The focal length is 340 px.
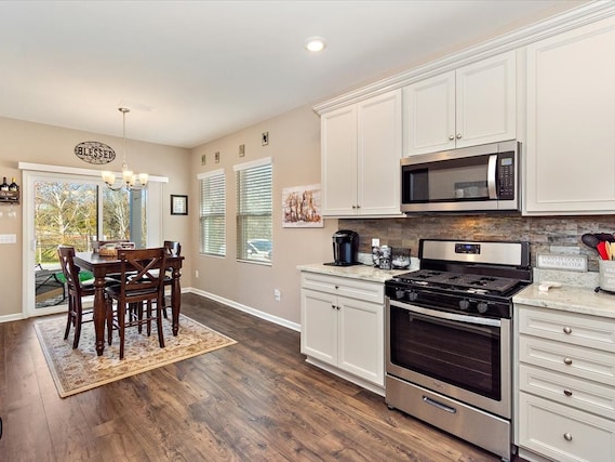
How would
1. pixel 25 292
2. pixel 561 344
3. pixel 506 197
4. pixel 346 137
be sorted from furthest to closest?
1. pixel 25 292
2. pixel 346 137
3. pixel 506 197
4. pixel 561 344

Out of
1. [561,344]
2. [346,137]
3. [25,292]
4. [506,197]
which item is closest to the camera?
[561,344]

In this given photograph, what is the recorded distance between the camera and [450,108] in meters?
2.39

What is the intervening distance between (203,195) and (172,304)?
257cm

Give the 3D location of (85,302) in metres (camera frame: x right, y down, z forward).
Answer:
(-3.35, 1.08, 5.04)

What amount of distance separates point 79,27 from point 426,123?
8.40 ft

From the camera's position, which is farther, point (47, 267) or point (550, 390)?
point (47, 267)

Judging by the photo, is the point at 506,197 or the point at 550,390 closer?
the point at 550,390

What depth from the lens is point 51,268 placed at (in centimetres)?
471

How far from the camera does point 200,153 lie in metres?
5.84

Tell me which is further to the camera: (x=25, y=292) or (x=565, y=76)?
(x=25, y=292)

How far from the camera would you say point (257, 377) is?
9.35 ft

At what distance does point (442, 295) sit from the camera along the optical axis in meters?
2.12

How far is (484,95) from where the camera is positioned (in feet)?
7.35

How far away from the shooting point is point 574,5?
2201 mm

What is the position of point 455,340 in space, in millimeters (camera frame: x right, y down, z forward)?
(892, 659, 2095)

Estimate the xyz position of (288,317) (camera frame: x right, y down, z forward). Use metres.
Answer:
(-0.24, 1.05, 4.15)

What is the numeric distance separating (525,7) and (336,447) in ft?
9.84

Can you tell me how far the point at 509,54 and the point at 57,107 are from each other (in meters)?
4.56

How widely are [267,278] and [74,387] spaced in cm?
236

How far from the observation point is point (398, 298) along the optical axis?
7.74 ft

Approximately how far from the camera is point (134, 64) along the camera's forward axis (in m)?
2.90

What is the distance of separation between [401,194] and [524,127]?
0.87m
